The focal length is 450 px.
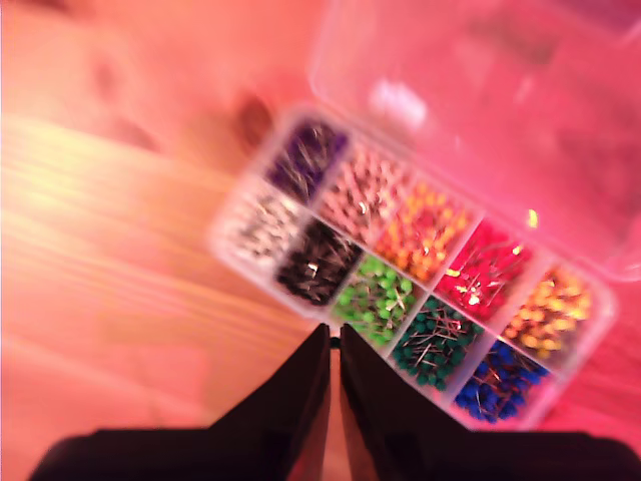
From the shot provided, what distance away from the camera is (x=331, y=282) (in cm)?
16.4

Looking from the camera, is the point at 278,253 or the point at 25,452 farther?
the point at 25,452

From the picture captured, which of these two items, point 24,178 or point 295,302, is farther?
point 24,178

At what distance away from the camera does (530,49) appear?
163 millimetres

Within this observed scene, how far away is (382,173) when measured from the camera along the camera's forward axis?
164mm

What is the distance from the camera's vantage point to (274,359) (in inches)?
6.97

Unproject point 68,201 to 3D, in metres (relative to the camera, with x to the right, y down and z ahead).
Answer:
(-0.108, -0.017, 0.191)

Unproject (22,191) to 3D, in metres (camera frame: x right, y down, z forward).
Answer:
(-0.130, -0.022, 0.194)

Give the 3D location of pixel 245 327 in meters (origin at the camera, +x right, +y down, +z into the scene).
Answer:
(-0.032, 0.033, 0.179)

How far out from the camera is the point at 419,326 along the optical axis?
0.525 ft

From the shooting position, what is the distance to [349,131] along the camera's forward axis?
16.5 cm

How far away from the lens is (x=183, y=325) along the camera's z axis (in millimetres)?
183

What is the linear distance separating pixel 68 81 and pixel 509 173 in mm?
181

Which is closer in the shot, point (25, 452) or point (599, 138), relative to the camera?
point (599, 138)

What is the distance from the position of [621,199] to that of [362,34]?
11.1 cm

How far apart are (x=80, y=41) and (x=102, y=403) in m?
0.151

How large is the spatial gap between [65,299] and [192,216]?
0.215 feet

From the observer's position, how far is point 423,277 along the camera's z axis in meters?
0.160

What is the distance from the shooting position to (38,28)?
0.636 feet

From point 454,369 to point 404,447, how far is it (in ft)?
0.332

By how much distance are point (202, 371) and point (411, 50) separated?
0.148 m
